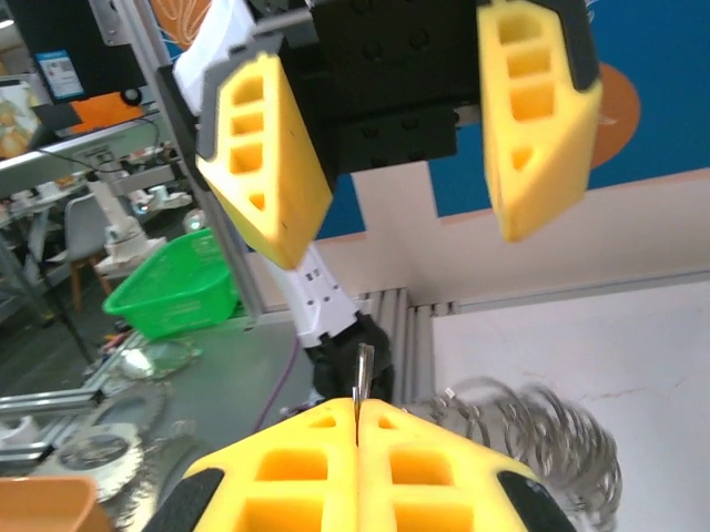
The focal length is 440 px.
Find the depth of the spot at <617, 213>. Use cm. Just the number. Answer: 68.9
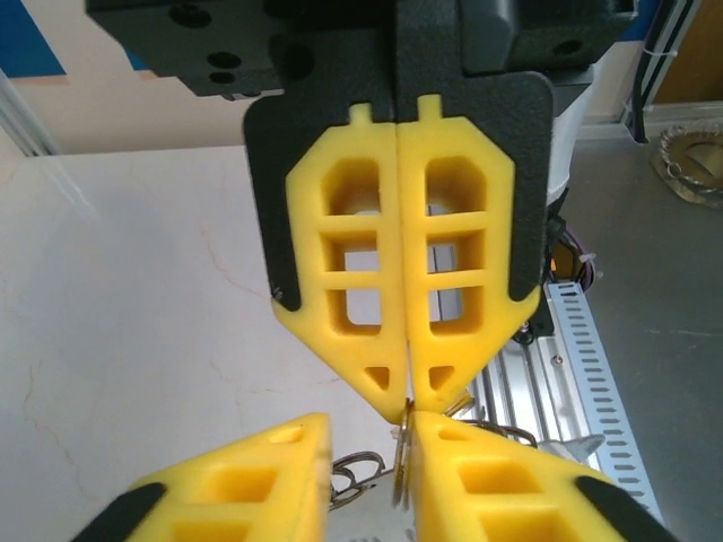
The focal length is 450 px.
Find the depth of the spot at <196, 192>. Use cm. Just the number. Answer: 69.4
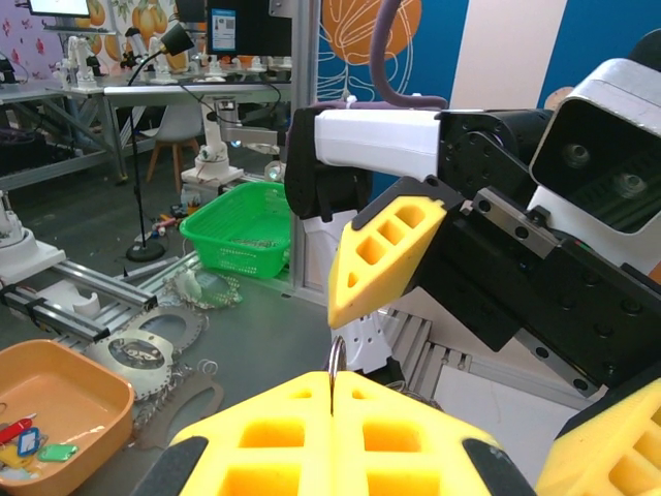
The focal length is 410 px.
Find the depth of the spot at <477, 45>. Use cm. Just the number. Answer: 58.2
